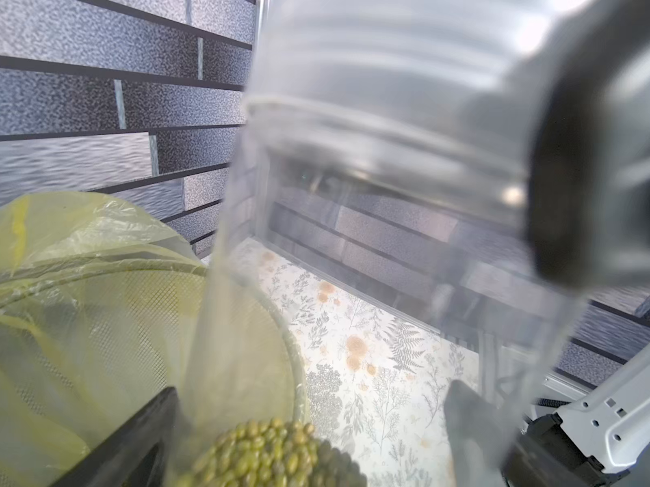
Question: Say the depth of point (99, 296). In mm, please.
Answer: 226 mm.

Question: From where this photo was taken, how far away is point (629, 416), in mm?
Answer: 313 mm.

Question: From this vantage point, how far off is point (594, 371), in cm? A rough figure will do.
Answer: 65 cm.

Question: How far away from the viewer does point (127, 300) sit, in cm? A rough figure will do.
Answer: 24 cm.

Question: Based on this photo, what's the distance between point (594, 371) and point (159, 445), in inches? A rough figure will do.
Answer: 35 in.

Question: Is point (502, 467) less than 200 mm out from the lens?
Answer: Yes.

